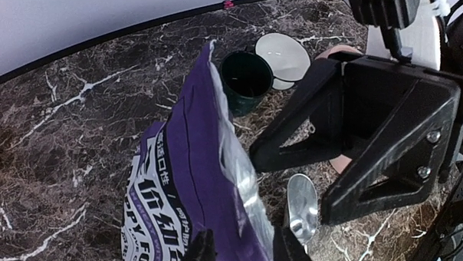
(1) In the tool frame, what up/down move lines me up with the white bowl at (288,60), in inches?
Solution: down 1.9in
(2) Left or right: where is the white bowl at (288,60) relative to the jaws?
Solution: right
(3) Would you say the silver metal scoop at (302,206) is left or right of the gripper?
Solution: right
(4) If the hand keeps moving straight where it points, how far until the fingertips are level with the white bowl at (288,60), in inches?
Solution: 17.0in
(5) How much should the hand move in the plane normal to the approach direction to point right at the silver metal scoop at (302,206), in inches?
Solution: right 3.7in and down 8.3in
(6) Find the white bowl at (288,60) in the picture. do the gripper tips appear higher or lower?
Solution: lower
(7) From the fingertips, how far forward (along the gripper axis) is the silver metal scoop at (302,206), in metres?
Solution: 0.211m
